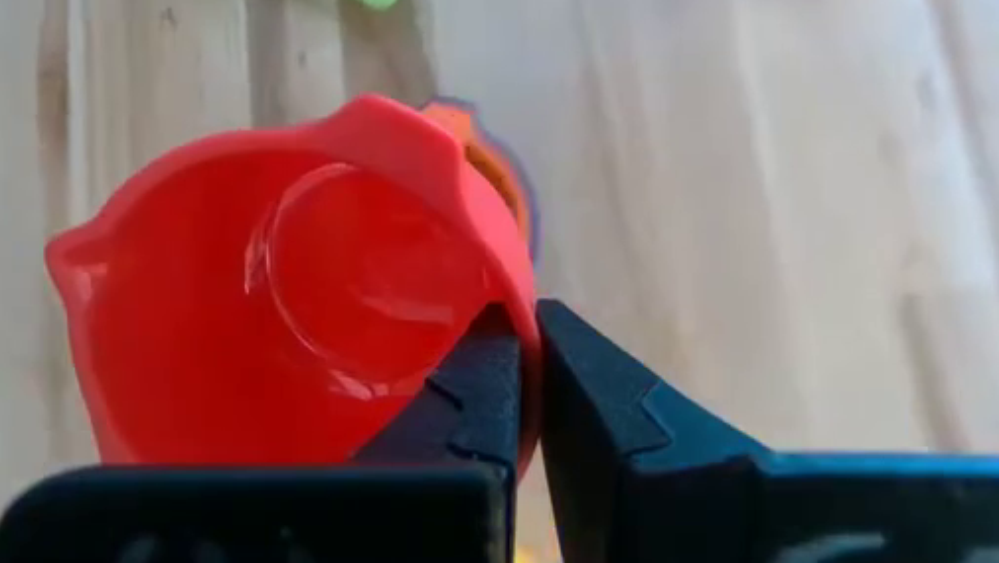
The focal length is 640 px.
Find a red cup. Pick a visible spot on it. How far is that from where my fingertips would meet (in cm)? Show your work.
Where the fingertips would meet: pixel (528, 327), depth ≈ 10.9 cm
Red cup: pixel (285, 267), depth ≈ 13.1 cm
Forward = object depth − fingertip depth = 13.1 − 10.9 = 2.2 cm
Right of the fingertips ≈ -4.8 cm
Down from the fingertips ≈ -0.8 cm
Straight-line distance = √(forward² + right² + down²) = √(2.2² + (-4.8)² + (-0.8)²) = 5.3 cm
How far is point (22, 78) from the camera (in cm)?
30.4
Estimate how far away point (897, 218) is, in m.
0.270
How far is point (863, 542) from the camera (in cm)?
3.5
